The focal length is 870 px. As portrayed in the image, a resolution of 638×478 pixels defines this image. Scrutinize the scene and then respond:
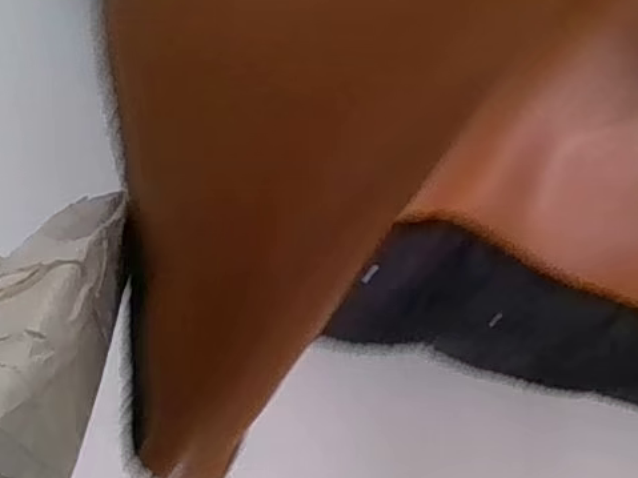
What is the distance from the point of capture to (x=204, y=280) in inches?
4.98

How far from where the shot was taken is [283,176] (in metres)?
0.129

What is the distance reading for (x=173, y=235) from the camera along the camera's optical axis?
0.129m

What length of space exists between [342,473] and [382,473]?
0.037 feet

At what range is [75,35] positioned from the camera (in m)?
0.220

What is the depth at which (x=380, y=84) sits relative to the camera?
13.4cm

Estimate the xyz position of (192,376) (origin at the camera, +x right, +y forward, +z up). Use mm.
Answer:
(-17, 122, -19)

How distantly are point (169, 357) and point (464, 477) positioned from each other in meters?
0.128

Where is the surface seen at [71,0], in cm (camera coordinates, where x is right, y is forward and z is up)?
(-6.1, 22.3, 5.9)

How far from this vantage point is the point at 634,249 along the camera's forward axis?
0.180m

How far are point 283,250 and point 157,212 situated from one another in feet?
0.064

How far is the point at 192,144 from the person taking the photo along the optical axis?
13.1 centimetres

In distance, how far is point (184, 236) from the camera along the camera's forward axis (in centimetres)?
12.9

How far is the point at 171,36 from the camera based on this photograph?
0.454ft

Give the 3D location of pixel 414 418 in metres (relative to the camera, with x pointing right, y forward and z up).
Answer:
(0.026, 0.226, -0.047)

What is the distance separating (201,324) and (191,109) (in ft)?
0.107
